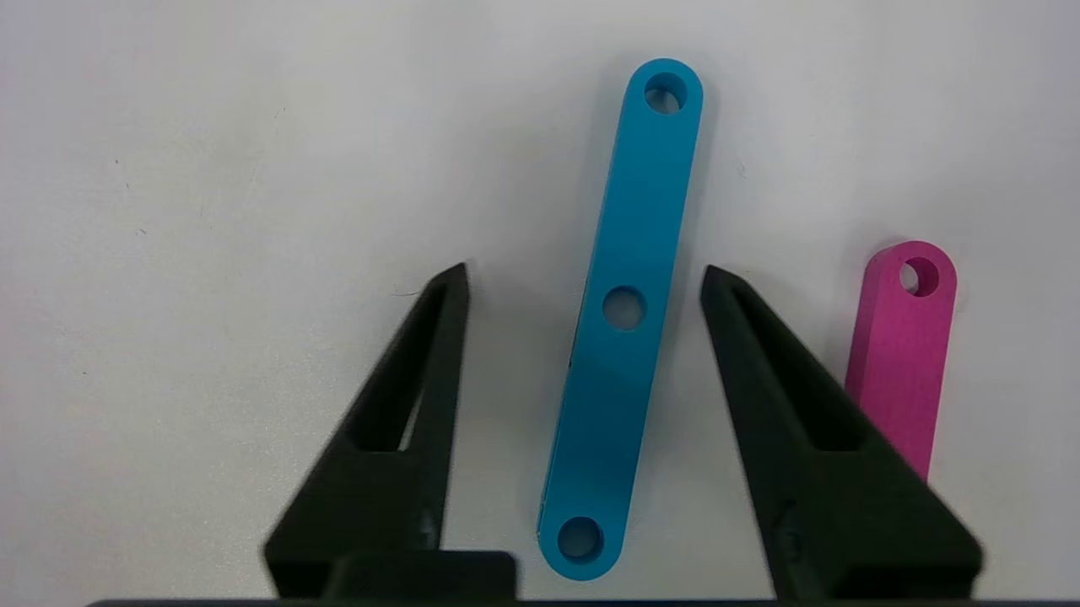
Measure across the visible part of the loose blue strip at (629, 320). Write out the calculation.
True span ≈ 1.7 cm
Endpoints: (581, 311), (661, 326)
Span in pixels = √((661 - 581)² + (326 - 311)²) = 81 px
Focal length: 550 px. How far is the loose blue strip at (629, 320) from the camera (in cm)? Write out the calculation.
Depth = focal length × true span / span in pixels = 550 × 1.7 / 81 = 11.5 cm
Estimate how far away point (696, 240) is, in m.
0.123
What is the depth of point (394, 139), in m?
0.123
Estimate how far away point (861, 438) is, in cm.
8.9
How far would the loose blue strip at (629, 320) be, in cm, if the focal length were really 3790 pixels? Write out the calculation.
Depth = focal length × true span / span in pixels = 3790 × 1.7 / 81 = 79.5 cm
